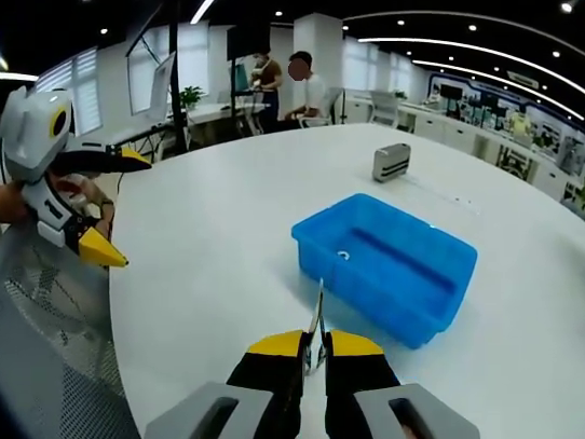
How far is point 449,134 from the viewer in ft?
6.70

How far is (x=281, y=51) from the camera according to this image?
410.2 cm

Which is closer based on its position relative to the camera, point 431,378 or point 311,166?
point 431,378

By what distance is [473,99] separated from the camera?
132.60 inches

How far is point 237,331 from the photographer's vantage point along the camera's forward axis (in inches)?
7.33

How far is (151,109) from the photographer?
731 mm

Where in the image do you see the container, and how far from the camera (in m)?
(386, 262), 0.250 m

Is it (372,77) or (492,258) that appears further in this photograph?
(372,77)

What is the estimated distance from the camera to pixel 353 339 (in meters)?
0.09

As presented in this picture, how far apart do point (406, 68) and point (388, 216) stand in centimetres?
696.4

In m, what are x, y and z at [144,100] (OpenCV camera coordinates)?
(-2.857, -2.208, 3.206)

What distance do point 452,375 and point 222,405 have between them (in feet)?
0.64

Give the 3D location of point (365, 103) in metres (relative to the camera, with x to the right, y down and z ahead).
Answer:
(1.030, -1.712, 2.901)

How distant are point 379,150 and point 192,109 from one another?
9.332 feet

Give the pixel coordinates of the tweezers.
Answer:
[318,317]

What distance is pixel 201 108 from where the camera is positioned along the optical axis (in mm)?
2526

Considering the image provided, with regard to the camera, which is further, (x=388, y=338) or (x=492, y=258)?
(x=492, y=258)

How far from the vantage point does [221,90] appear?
398.5 centimetres

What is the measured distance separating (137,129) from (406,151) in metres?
0.83
